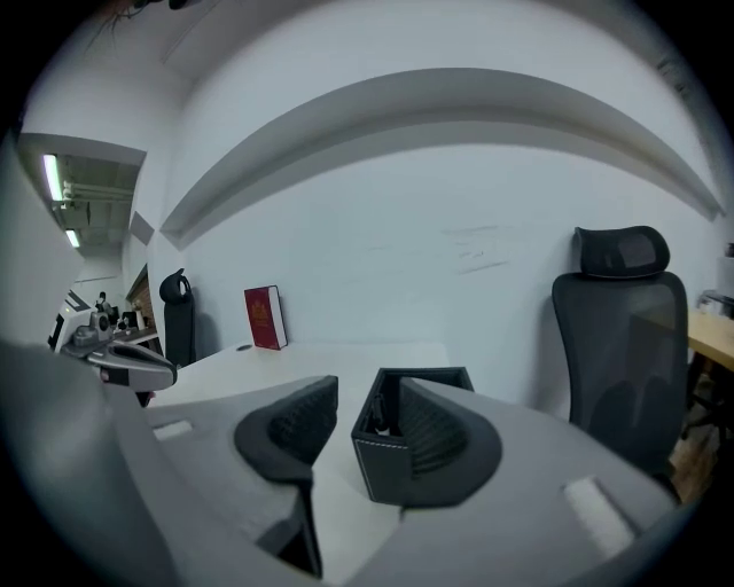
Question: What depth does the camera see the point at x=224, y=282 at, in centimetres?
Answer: Maybe 68 cm.

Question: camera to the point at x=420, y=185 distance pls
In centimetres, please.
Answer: It's about 43 cm away.

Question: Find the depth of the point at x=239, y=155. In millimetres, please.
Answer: Roughly 442 mm.

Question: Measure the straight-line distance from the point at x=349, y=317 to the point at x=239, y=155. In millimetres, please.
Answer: I'd say 711 mm.

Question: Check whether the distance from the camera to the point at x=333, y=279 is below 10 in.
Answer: No.

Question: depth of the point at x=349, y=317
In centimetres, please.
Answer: 53 cm.

